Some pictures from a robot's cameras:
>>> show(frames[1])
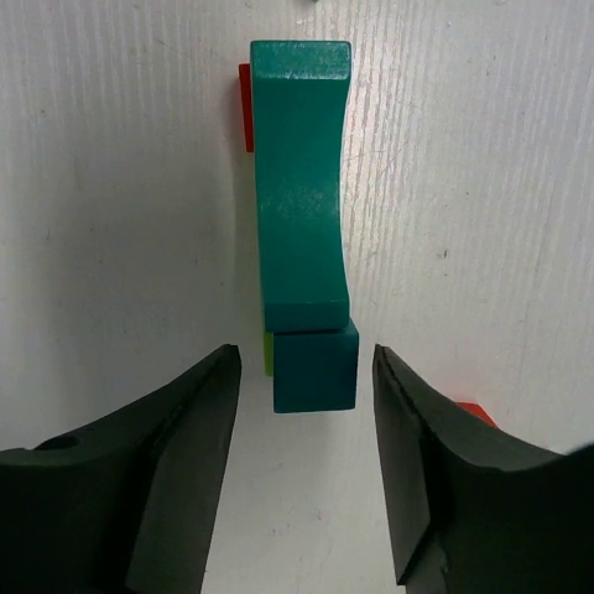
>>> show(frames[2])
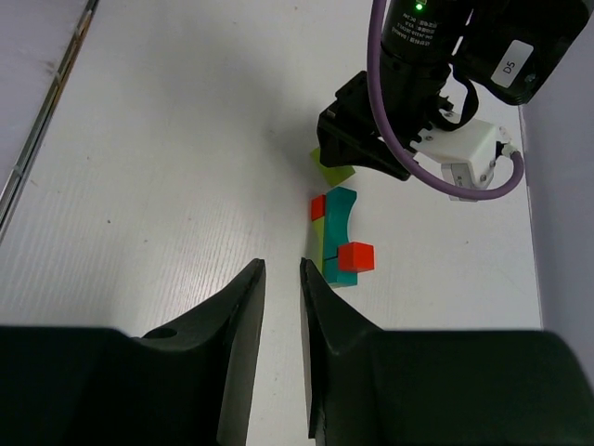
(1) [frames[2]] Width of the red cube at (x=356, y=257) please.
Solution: I'd say 1.4 inches.
